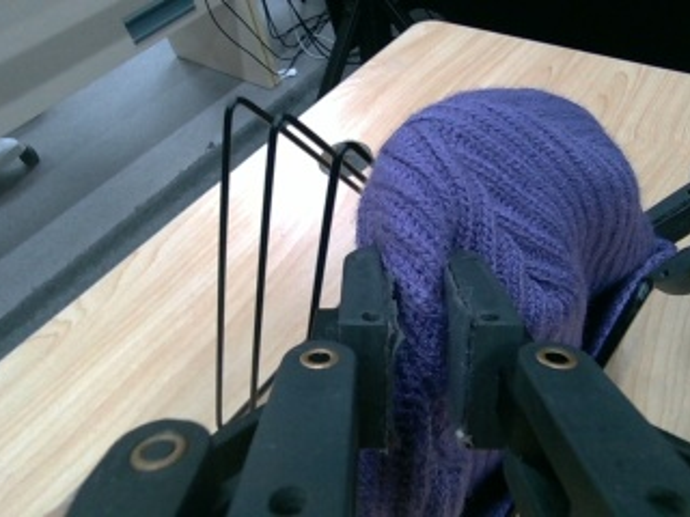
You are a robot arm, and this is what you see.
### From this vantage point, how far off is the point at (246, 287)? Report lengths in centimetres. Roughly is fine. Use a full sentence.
From the lens, the point at (246, 287) is about 35 cm away.

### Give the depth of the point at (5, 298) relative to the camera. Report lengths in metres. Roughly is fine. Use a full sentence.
From where the picture was taken, the point at (5, 298) is about 1.22 m away.

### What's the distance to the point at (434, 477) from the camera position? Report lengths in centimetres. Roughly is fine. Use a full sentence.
The point at (434, 477) is at a depth of 9 cm.

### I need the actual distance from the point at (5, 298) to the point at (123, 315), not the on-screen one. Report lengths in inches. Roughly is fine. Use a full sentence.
The point at (5, 298) and the point at (123, 315) are 44 in apart.

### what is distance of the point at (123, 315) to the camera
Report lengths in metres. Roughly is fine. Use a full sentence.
Measured from the camera, the point at (123, 315) is 0.36 m away.

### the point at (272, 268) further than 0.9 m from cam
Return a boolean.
False

